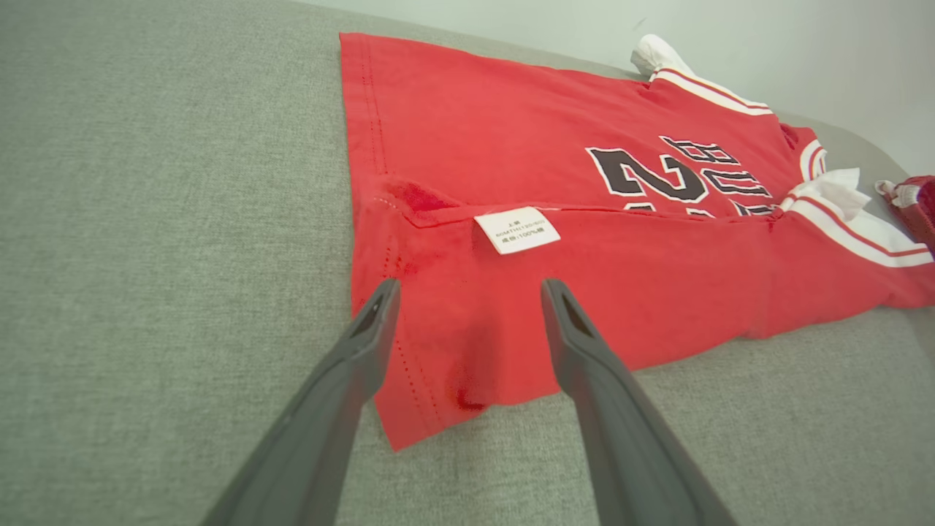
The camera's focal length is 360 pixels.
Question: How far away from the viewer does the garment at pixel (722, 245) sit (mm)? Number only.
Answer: 192

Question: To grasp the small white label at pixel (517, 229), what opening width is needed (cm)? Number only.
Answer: 2.7

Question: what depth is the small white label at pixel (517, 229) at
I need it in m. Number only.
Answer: 0.143

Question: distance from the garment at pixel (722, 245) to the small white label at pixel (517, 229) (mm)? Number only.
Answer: 130

